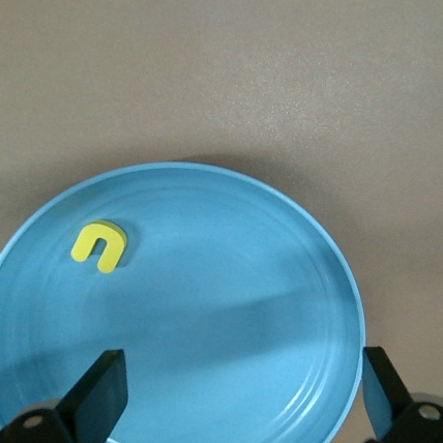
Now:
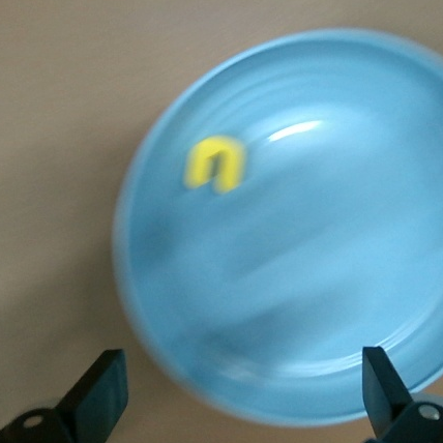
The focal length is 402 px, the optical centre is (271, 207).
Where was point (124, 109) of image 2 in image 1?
[41, 174]
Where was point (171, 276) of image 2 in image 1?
[33, 329]
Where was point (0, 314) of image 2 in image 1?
out of view
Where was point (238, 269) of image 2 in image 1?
[99, 339]
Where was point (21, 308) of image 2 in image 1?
out of view
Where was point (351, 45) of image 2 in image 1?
[240, 183]
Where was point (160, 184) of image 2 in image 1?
[47, 249]
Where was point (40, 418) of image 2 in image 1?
on the gripper
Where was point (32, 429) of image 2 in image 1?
on the gripper
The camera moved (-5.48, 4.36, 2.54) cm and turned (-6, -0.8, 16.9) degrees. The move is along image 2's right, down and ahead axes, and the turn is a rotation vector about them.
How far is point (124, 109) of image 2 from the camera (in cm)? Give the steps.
In image 1: (41, 174)
Lens distortion: small
Without the rotation = (41, 174) rotated by (6, 0.8, -16.9) degrees = (41, 200)
Parallax in y = 200 - 109 = 91 px
Pixels from centre = 200 - 207 = -7 px
Depth = (focal length * move down - pixels from centre * move ahead) / parallax = (402 * 4.36 - (-7) * 2.54) / 91 = (1752.72 - (-17.78)) / 91 = 1770.5 / 91 = 19.5 cm
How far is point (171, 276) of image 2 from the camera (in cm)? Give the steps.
In image 1: (33, 329)
Lens distortion: small
Without the rotation = (33, 329) rotated by (6, 0.8, -16.9) degrees = (86, 344)
Parallax in x = 86 - 171 = -85 px
Pixels from centre = 86 - 271 = -185 px
Depth = (focal length * move right - pixels from centre * move ahead) / parallax = (402 * (-5.48) - (-185) * 2.54) / (-85) = (-2202.96 - (-469.9)) / (-85) = -1733.06 / (-85) = 20.4 cm
